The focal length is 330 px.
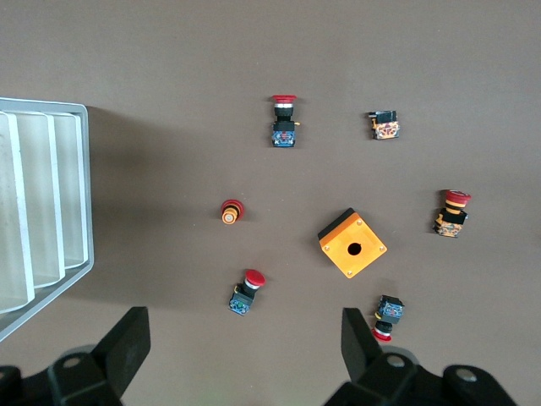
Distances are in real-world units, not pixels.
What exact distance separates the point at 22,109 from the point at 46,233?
18.0cm

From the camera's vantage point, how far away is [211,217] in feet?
1.871

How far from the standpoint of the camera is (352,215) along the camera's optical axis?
0.531 meters

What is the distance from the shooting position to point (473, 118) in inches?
20.53

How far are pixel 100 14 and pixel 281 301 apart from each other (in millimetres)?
556

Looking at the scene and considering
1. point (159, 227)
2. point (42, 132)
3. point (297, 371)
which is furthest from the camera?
point (297, 371)

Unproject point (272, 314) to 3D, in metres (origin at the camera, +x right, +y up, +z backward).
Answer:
(-0.001, -0.203, -0.618)

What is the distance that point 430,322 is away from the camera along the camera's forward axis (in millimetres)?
619

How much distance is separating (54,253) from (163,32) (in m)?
0.374

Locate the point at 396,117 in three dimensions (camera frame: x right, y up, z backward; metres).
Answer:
(0.188, 0.137, -0.497)

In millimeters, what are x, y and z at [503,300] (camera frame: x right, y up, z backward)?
(429, -175, -605)

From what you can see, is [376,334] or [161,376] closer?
[376,334]

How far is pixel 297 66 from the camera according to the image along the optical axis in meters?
0.505

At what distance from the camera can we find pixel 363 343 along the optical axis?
0.119 meters

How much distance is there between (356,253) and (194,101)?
0.352 meters

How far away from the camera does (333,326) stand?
0.623m

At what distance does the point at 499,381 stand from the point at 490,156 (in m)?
0.456

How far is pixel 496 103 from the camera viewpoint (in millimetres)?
515

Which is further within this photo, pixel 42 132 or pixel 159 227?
pixel 159 227

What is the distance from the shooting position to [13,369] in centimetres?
11.4

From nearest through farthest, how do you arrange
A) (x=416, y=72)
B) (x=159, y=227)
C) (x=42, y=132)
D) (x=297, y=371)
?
(x=42, y=132)
(x=416, y=72)
(x=159, y=227)
(x=297, y=371)

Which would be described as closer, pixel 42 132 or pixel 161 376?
pixel 42 132

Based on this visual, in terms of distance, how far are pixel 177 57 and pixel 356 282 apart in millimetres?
484
